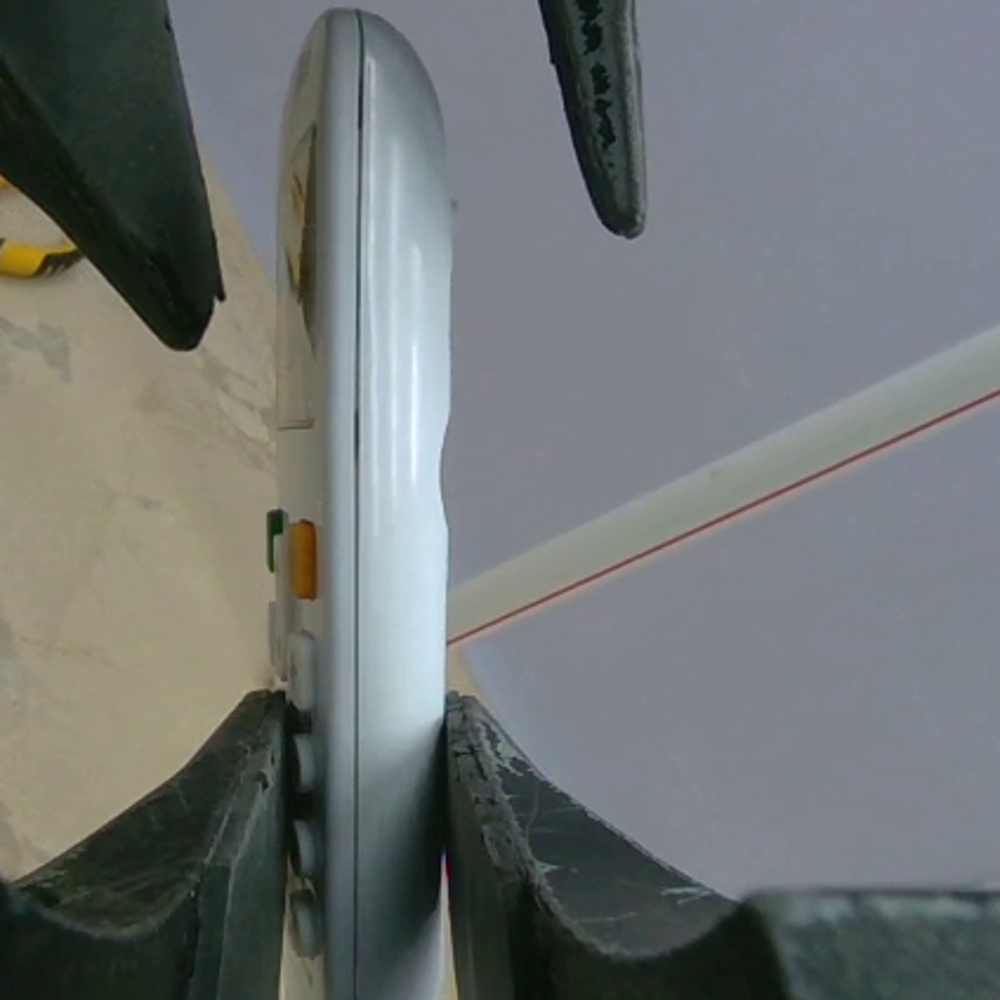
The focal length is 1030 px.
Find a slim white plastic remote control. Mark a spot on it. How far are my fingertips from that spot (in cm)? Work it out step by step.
Where the fingertips would meet: at (371, 719), depth ≈ 14.8 cm
Slim white plastic remote control: at (369, 430), depth ≈ 12.1 cm
Forward = object depth − fingertip depth = 12.1 − 14.8 = -2.7 cm
Right of the fingertips ≈ 0.0 cm
Down from the fingertips ≈ -3.9 cm
Straight-line distance = √(forward² + right² + down²) = √((-2.7)² + 0.0² + (-3.9)²) = 4.7 cm
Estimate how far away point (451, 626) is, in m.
0.444
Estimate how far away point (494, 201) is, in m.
0.665
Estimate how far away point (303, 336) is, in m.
0.124
